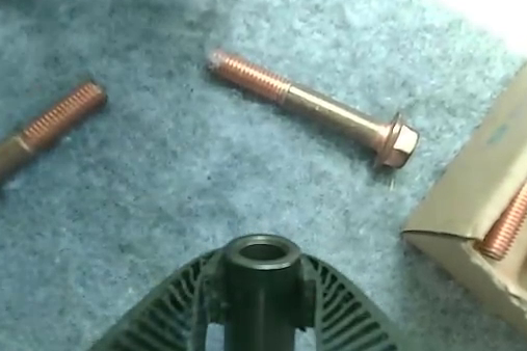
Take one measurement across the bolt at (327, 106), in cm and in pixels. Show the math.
Physical size ≈ 7.1 cm
Edges: (225, 52), (413, 152)
Size in the image = sqrt((413 - 225)^2 + (152 - 52)^2) = 213 px
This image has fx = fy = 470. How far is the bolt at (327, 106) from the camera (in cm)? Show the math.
Depth = focal length * physical size / size in the image = 470 * 7.1 / 213 = 15.7 cm
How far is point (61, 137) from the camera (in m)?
0.154
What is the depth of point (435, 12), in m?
0.172
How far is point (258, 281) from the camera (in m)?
0.113
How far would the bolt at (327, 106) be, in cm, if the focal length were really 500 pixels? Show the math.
Depth = focal length * physical size / size in the image = 500 * 7.1 / 213 = 16.7 cm
